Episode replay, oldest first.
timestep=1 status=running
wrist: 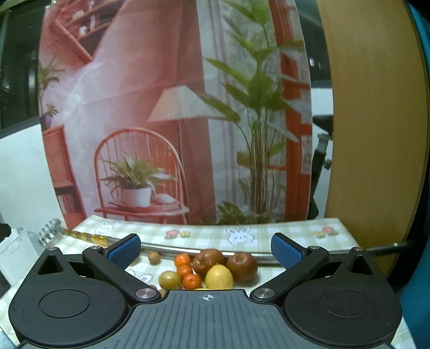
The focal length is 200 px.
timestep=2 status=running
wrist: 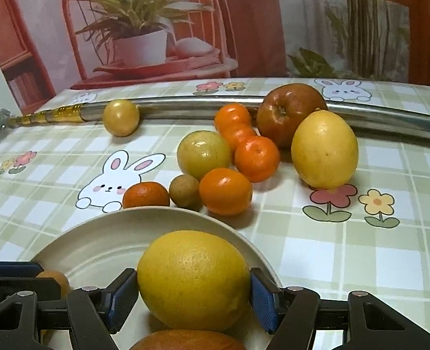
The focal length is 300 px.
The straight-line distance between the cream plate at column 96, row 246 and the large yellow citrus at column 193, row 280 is 13 centimeters.
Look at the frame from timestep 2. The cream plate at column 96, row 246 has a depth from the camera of 21 centimeters.
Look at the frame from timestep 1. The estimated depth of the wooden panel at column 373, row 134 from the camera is 38 centimeters.
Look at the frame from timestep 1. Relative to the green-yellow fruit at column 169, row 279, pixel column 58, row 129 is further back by 37 centimeters.
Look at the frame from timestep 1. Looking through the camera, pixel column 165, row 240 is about 56 centimeters away.
